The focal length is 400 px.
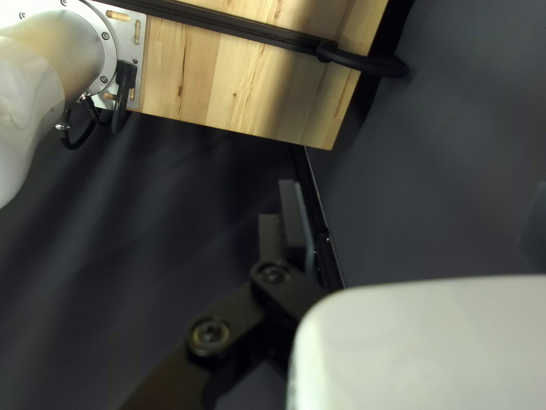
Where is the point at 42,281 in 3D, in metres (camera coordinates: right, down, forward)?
(-0.392, 0.131, 0.662)

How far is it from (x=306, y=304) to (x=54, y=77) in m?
0.364

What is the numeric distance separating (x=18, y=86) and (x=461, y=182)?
0.474 m

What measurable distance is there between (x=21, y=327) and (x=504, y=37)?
0.750 metres

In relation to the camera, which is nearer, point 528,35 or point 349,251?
point 528,35

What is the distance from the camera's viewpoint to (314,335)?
72 millimetres

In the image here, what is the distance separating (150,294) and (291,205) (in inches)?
24.68

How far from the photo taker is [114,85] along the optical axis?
52.8cm

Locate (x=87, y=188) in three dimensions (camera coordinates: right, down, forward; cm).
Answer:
(-39.6, -3.6, 83.6)

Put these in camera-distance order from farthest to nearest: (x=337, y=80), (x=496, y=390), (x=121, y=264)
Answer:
(x=121, y=264)
(x=337, y=80)
(x=496, y=390)

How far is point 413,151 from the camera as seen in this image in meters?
0.602

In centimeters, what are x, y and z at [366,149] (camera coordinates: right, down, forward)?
(17.3, -10.2, 75.6)

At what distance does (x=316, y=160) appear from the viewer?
3.424ft

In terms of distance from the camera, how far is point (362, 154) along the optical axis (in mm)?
773

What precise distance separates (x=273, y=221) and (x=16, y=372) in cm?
60.5

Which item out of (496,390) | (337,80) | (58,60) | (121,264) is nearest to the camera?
(496,390)

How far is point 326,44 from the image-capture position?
19.93 inches

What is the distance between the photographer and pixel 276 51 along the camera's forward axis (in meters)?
0.521

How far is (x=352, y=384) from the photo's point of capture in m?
0.064

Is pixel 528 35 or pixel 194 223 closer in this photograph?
pixel 528 35

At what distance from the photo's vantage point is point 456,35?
0.513 meters

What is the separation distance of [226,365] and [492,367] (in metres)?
0.053

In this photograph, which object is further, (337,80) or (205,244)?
(205,244)
